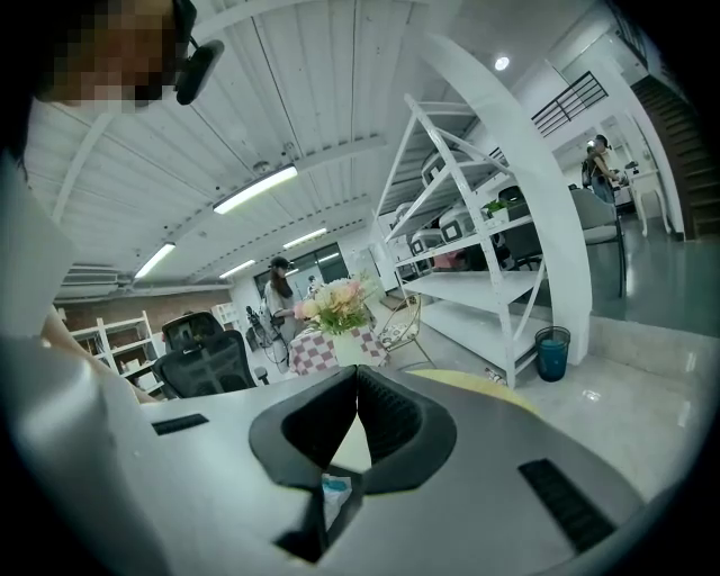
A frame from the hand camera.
Input: how far is it the point at <423, 264> to the point at <448, 275>
Answer in feet. Round it.
Output: It comes to 13 ft.
Input: What is the distance between the camera and the point at <448, 275>? Answer in feet. Round it.
Output: 7 ft or so.
Input: Tell me the distance between the point at <225, 195> and the point at <473, 186>. Answer in feet. Round it.
Output: Roughly 10 ft in a straight line.
Input: At what distance from the camera does the point at <423, 264> appear? Answer in feet. Round it.
Output: 19 ft from the camera.
Input: i need the depth for the point at <225, 195>
Answer in feet. Round it.
Output: Depth: 6 ft.
Input: What depth would a depth sensor at the camera report for the point at <315, 149>? Answer in feet. Round it.
Output: I'd say 6 ft.
Input: Range to the point at <446, 258>? Answer in feet. Round it.
Output: That's 12 ft.
